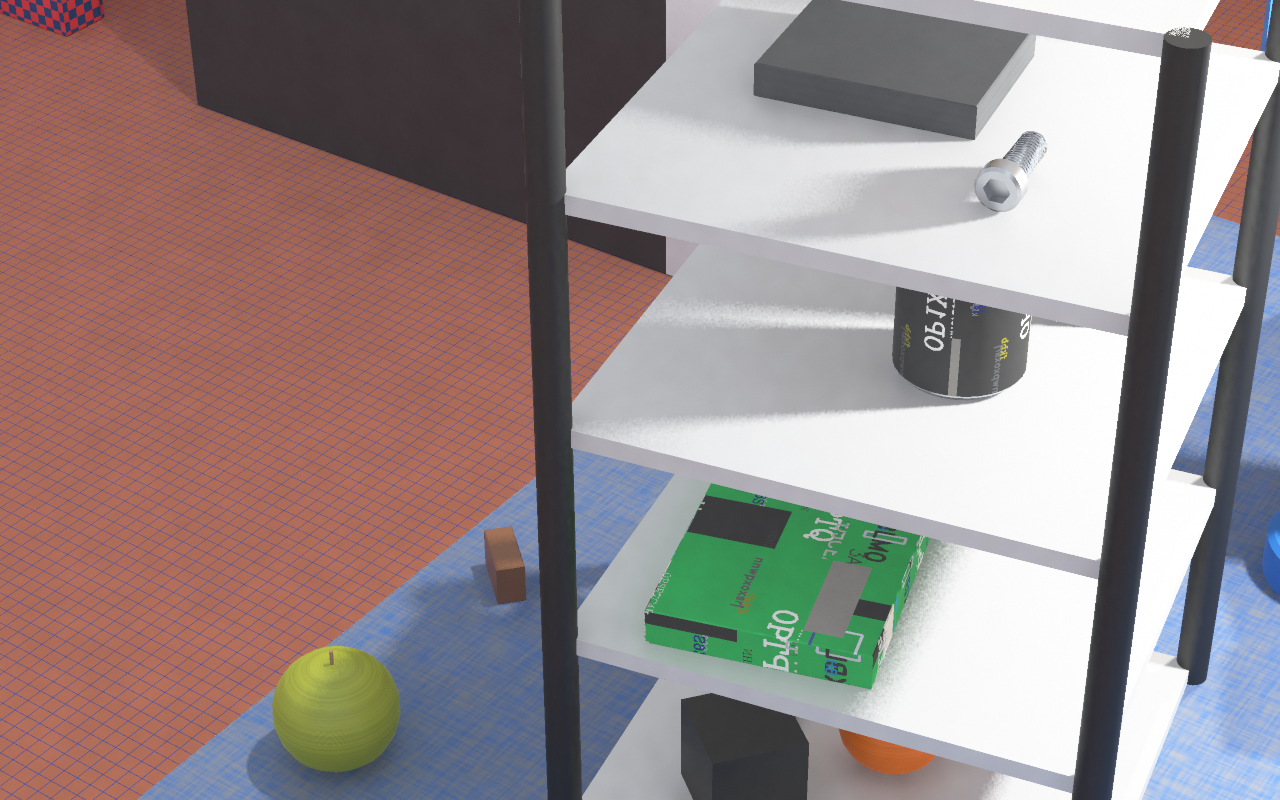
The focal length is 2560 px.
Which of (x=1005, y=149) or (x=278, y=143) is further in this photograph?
(x=278, y=143)

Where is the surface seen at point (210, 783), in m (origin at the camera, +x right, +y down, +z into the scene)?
(-0.265, 0.237, 1.583)

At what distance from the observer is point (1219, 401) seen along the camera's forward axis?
153.3cm

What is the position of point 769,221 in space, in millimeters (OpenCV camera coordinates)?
(64, -88, 1264)

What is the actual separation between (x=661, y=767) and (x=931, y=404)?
32.6 cm

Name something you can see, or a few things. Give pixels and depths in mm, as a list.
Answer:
- bolt (1010,173): 1255 mm
- box (894,66): 1357 mm

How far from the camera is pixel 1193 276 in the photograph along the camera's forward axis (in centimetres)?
149.4

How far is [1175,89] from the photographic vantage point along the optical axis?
3.640 feet

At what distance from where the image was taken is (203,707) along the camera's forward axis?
2594 millimetres

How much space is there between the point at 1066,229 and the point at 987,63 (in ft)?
0.467

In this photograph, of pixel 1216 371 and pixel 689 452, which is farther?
pixel 1216 371

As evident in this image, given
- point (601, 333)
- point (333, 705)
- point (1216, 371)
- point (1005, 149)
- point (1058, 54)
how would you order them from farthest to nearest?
point (601, 333), point (1216, 371), point (333, 705), point (1058, 54), point (1005, 149)

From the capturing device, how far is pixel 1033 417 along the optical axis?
137.7cm

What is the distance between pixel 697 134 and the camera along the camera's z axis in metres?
1.338

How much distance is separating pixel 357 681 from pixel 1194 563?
0.526 metres

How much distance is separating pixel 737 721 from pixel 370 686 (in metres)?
0.226

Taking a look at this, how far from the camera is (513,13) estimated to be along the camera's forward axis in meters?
3.210

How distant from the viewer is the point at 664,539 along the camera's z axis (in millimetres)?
1528
